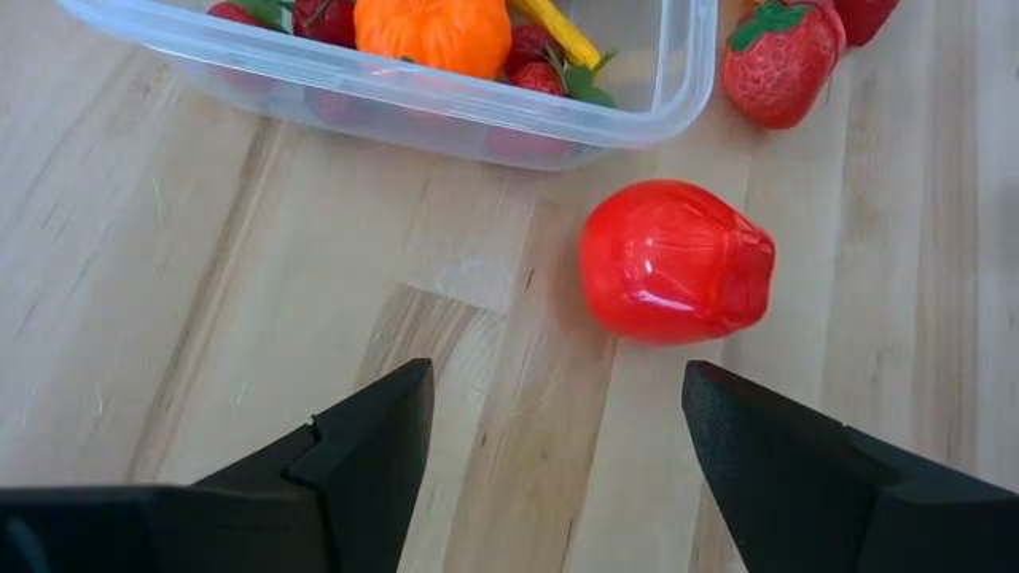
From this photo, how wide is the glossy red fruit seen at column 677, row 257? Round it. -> ~0.06 m
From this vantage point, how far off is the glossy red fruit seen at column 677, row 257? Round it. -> ~0.15 m
